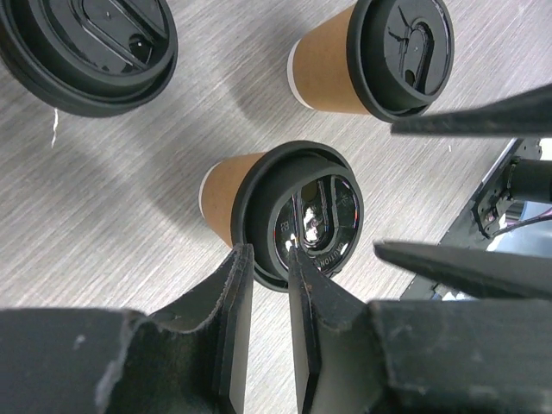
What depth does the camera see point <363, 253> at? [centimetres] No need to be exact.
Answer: Around 37 centimetres
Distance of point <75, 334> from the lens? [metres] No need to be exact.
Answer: Around 0.03 metres
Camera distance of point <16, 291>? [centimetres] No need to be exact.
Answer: Around 20 centimetres
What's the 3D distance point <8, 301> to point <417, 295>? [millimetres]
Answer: Around 430 millimetres
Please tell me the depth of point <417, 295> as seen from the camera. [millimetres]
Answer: Around 447 millimetres
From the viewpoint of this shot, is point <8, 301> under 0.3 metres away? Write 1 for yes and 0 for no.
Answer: 1
